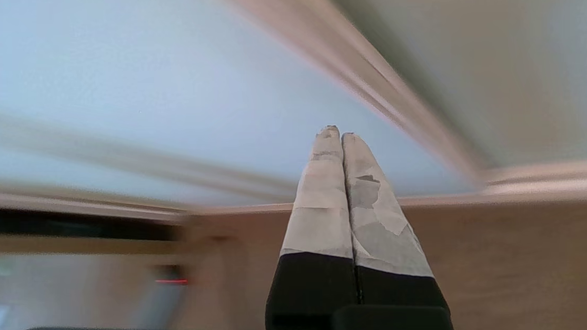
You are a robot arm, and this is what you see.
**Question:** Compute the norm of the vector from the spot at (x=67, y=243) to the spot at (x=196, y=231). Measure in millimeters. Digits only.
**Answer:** 357

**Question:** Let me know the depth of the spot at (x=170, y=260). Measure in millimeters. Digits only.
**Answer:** 1188

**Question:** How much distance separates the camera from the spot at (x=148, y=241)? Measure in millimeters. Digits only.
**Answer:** 1099

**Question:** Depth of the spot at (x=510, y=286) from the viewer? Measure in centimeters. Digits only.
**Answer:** 59.9

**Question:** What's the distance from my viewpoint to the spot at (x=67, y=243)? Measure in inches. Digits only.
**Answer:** 36.0

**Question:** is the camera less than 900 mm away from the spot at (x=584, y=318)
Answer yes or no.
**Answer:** yes

